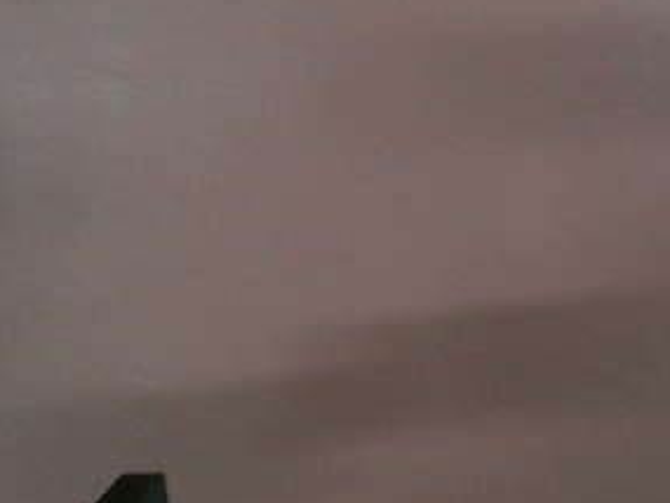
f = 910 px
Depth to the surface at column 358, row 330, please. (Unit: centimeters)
25.5

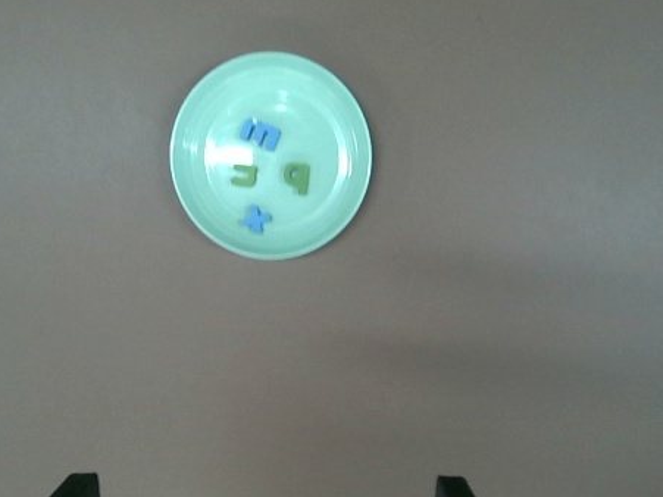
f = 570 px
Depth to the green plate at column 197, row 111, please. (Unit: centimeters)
57.3

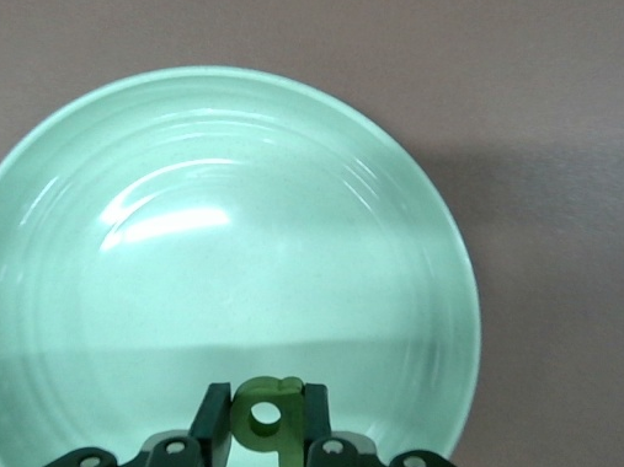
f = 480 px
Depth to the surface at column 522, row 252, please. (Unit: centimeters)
19.8

